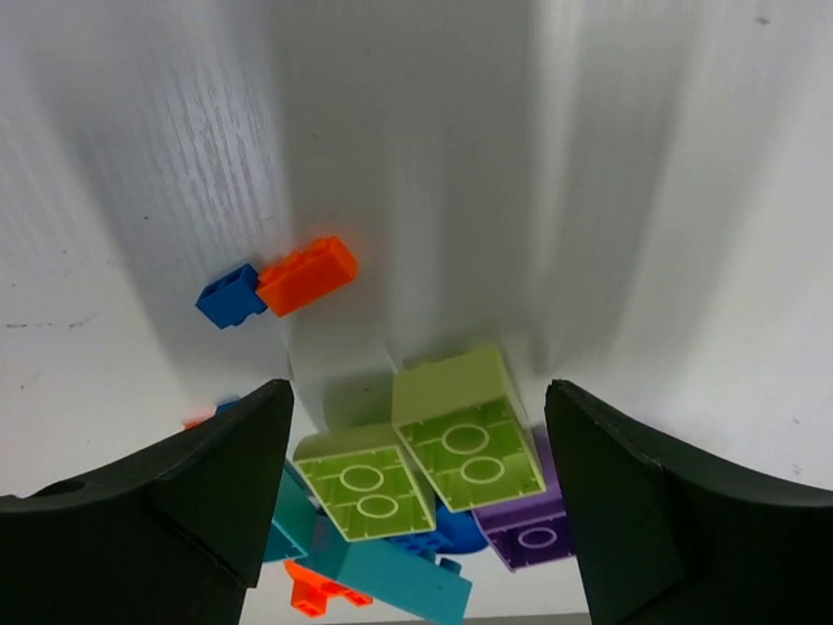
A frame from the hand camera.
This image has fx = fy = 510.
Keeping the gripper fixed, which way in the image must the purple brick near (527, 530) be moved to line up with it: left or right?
Left.

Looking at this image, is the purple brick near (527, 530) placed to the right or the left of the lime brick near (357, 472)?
Right.

